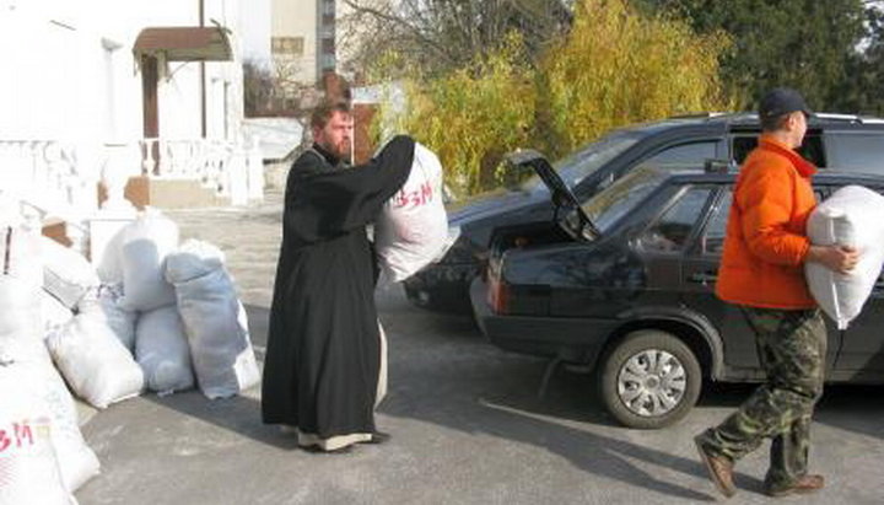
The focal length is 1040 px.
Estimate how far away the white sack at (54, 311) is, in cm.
663.3
